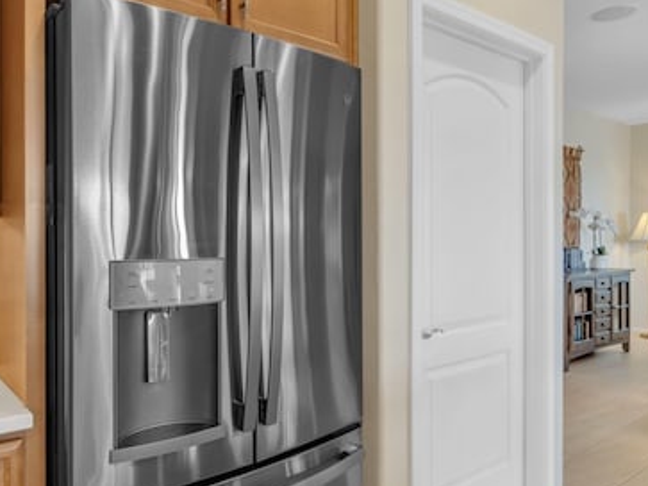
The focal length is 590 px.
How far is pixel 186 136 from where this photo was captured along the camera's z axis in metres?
1.32

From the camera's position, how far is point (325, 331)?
1642mm

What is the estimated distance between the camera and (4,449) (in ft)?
3.73

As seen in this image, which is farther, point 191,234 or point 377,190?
point 377,190

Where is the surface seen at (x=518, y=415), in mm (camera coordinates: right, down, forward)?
(848, 761, 2726)

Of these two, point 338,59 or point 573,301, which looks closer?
point 338,59

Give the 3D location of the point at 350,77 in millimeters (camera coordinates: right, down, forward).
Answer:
(73, -482, 1722)

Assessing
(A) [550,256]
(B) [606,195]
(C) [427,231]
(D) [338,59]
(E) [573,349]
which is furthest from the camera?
(B) [606,195]

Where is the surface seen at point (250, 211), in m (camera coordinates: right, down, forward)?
(-0.18, -0.08, 1.43)

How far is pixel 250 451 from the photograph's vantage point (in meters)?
1.44

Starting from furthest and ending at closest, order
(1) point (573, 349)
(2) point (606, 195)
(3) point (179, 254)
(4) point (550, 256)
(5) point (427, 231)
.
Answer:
(2) point (606, 195) > (1) point (573, 349) > (4) point (550, 256) > (5) point (427, 231) > (3) point (179, 254)

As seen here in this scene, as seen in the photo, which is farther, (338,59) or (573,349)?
(573,349)

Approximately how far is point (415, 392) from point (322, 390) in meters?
0.49

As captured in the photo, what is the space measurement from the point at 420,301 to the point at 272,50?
3.40 feet

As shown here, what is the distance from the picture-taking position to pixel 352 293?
1736mm

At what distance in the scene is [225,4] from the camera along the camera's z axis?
1.52 meters

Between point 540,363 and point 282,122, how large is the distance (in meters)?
1.78

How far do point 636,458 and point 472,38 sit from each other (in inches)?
102

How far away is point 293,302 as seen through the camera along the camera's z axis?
60.8 inches

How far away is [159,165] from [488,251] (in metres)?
1.63

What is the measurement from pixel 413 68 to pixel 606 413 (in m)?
3.41

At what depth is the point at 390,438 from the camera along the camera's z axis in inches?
75.6

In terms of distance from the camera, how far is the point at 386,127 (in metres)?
1.89
